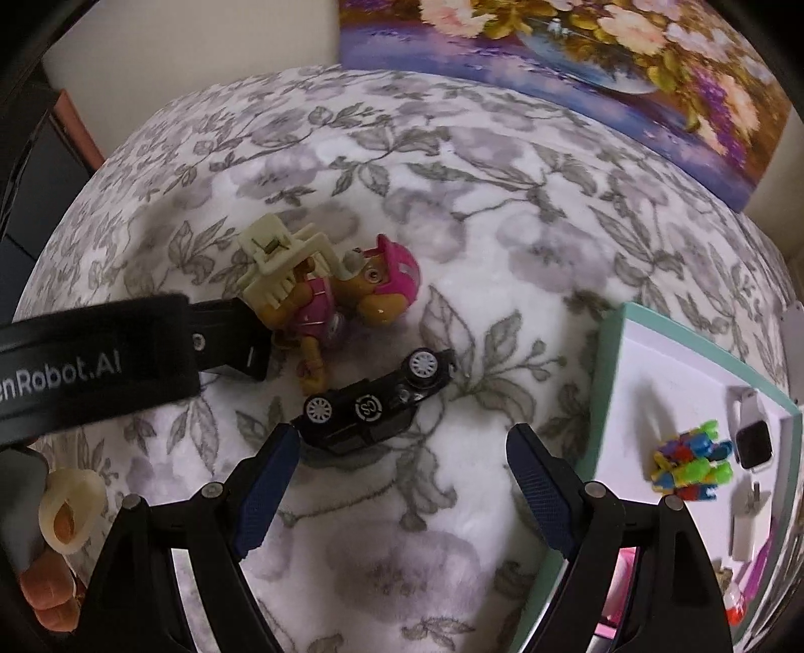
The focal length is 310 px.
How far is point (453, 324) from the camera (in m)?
0.156
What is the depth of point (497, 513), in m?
0.124
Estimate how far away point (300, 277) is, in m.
0.137
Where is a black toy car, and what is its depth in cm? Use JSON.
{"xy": [356, 416], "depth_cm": 11.5}
